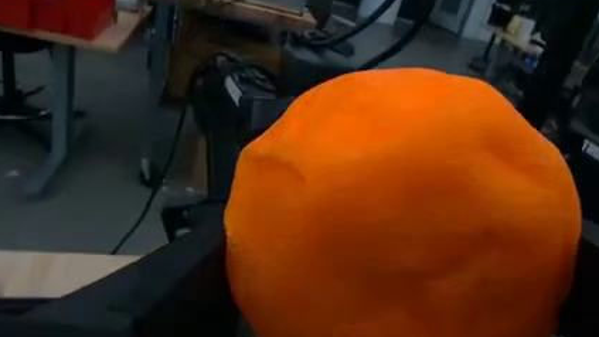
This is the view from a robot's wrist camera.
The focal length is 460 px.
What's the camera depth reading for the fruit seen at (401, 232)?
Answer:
3.0 inches
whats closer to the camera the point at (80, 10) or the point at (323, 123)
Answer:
the point at (323, 123)
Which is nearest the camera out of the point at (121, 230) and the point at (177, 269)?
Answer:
the point at (177, 269)
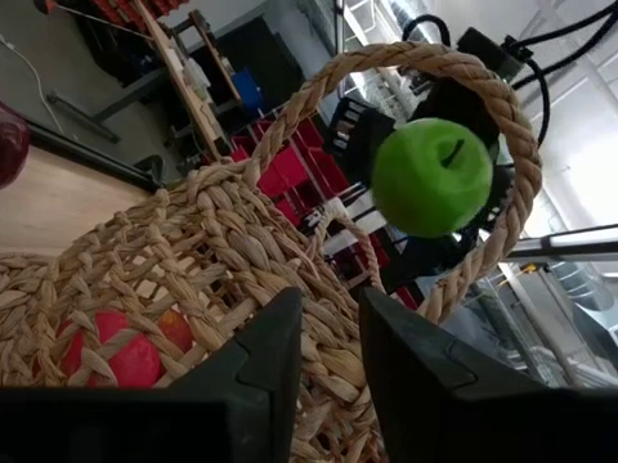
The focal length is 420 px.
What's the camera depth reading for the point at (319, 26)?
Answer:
174.9 inches
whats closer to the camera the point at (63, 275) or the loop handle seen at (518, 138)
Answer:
the loop handle seen at (518, 138)
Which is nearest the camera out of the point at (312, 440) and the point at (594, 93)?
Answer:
the point at (312, 440)
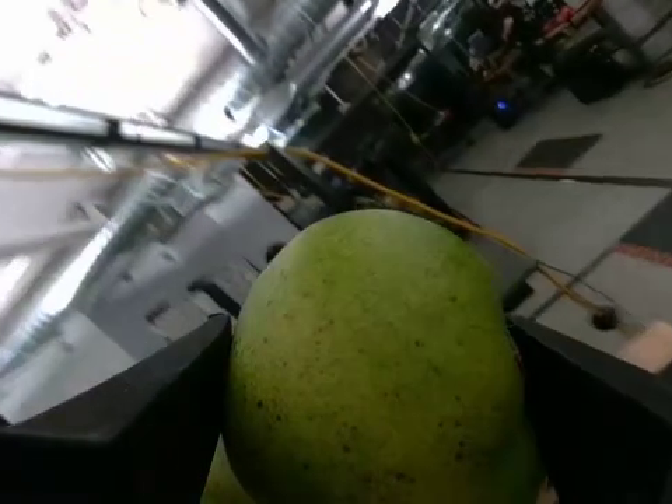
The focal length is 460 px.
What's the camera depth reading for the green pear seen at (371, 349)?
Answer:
3.1 inches
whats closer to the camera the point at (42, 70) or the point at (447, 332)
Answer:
the point at (447, 332)
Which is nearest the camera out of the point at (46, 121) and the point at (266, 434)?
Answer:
the point at (266, 434)
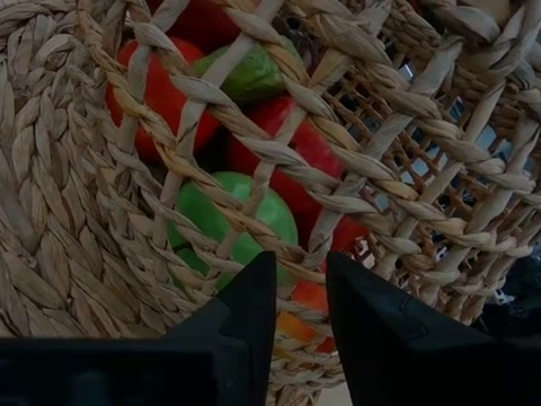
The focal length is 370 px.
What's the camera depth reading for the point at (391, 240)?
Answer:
4.9 inches
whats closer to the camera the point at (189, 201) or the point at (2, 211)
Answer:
the point at (189, 201)
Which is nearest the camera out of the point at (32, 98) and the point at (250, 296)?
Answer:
the point at (250, 296)
